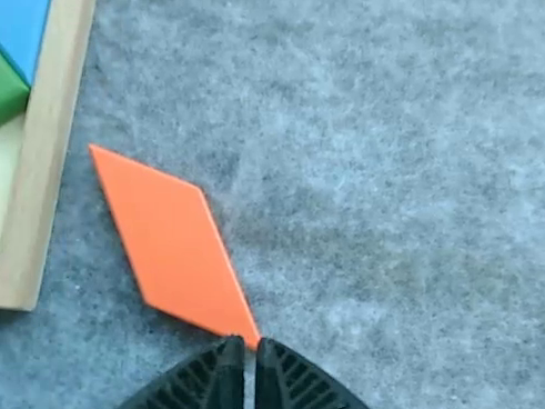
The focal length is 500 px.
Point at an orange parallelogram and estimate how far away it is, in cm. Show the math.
Location: (173, 245)
Endpoints: (130, 263), (217, 228)
Span in pixels = sqrt((217 - 130)**2 + (263 - 228)**2) = 94 px
Physical span ~ 2.5 cm
Distance = focal length * physical span / span in pixels = 500 * 2.5 / 94 = 13.3 cm
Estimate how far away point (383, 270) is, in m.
0.15
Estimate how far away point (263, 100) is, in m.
0.16
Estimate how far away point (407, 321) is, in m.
0.15
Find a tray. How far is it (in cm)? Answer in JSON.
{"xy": [40, 190], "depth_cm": 13.4}
